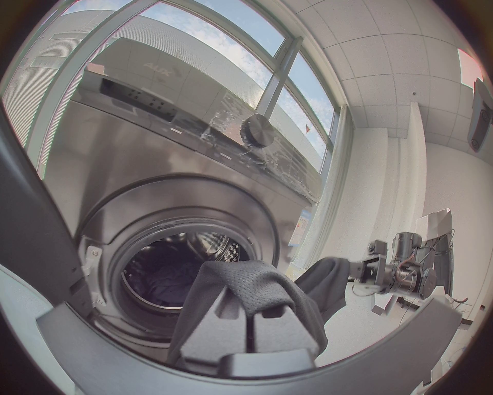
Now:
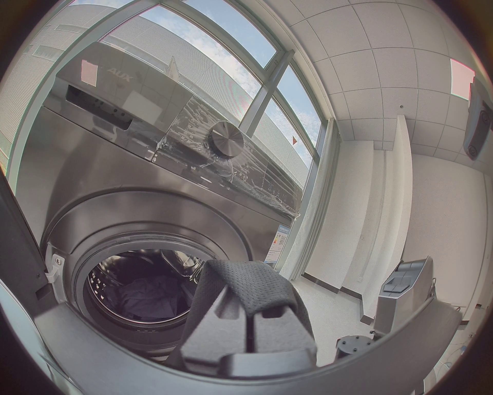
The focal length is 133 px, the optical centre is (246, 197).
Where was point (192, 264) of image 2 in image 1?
[214, 251]
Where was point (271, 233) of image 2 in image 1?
[295, 217]
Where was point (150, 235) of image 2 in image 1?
[193, 220]
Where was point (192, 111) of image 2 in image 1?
[229, 105]
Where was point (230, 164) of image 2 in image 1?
[263, 153]
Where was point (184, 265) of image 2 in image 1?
[207, 252]
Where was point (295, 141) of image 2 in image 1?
[308, 129]
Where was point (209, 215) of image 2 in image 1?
[244, 199]
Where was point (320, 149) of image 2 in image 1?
[334, 136]
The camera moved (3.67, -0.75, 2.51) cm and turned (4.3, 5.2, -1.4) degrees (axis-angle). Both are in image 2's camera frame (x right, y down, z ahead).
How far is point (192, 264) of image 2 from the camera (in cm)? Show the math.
Match in image 1: (214, 251)
Lens distortion: too large to triangulate
Estimated depth ≈ 53.1 cm
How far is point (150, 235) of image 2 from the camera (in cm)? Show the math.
Match in image 1: (193, 220)
Lens distortion: too large to triangulate
Estimated depth ≈ 16.2 cm
